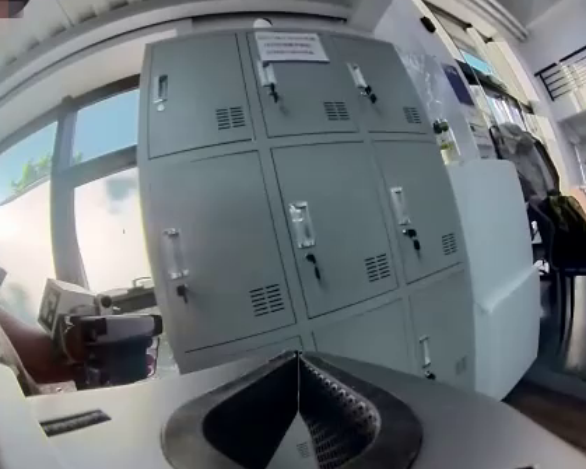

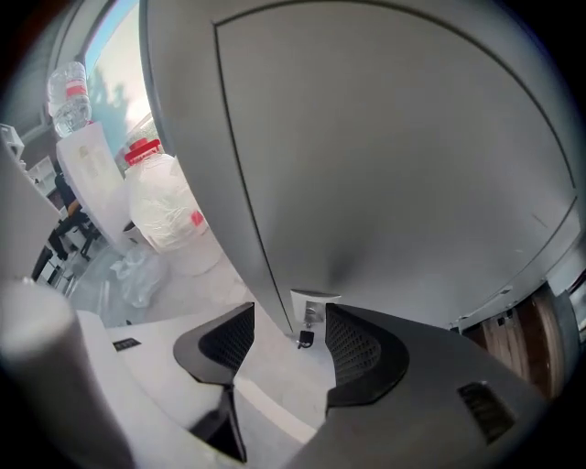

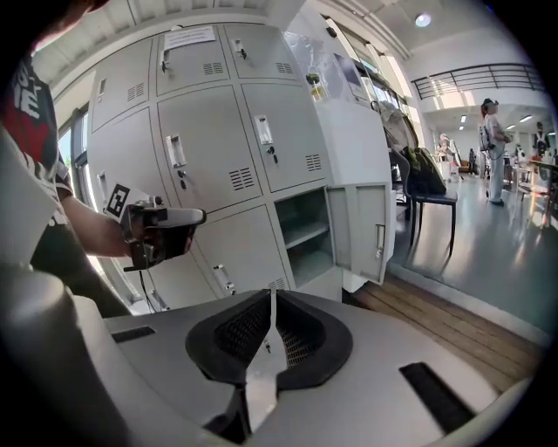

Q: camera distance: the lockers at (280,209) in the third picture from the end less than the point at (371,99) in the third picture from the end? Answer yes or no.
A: Yes.
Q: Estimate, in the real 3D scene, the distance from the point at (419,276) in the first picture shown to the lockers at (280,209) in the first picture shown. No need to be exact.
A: 43 cm.
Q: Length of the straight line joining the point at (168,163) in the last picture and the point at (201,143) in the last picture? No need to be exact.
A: 12 cm.
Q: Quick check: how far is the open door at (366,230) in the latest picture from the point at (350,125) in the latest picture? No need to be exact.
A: 48 cm.
